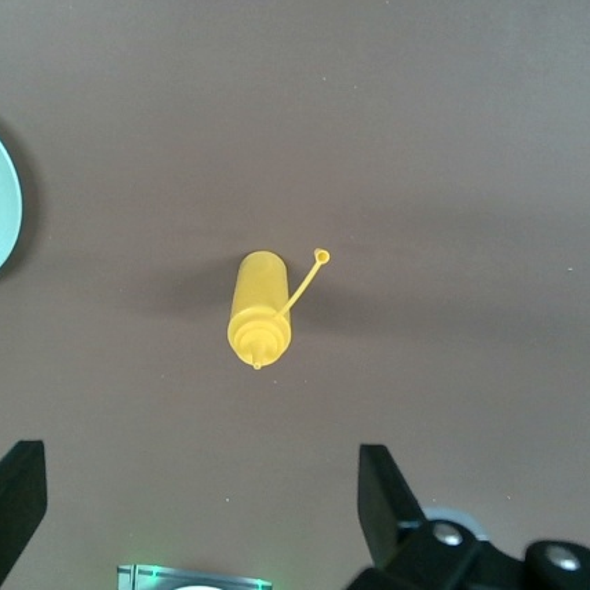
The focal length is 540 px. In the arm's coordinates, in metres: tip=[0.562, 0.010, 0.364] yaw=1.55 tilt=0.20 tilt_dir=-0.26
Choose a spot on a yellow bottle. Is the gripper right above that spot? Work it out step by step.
Yellow bottle: pixel (258, 331)
Spot straight below the gripper: (244, 208)
Error right in the picture ~ 0.015 m
Error up in the picture ~ -0.048 m
Picture right, in the arm's axes = (cos(yaw), sin(yaw)) = (cos(1.55), sin(1.55)) = (0.021, 1.000)
Picture up, in the arm's axes = (-sin(yaw), cos(yaw)) = (-1.000, 0.021)
Move = error right * picture right + error up * picture up = 0.015 * (0.021, 1.000) + (-0.048) * (-1.000, 0.021) = (0.048, 0.014) m
Target = tip + move = (0.562, 0.010) + (0.048, 0.014) = (0.610, 0.024) m
Length of the move = sqrt(0.048**2 + 0.014**2) = 0.050 m
Lined up (within 0.02 m)? 0.050 >= 0.02, so no
